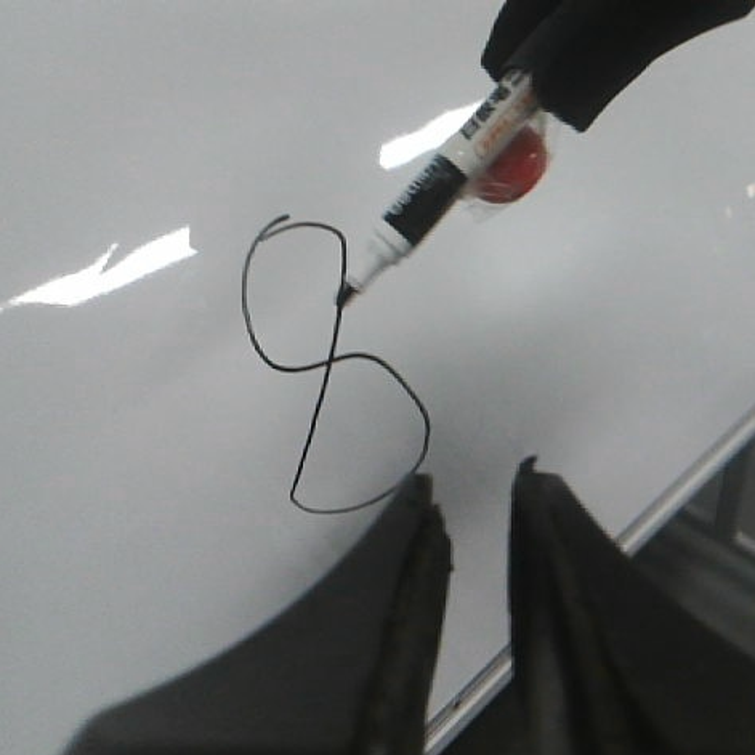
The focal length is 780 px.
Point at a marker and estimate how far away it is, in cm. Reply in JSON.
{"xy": [508, 108], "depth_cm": 24.4}
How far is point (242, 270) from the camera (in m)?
0.383
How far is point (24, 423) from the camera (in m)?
0.327
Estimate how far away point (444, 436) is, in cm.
44.1
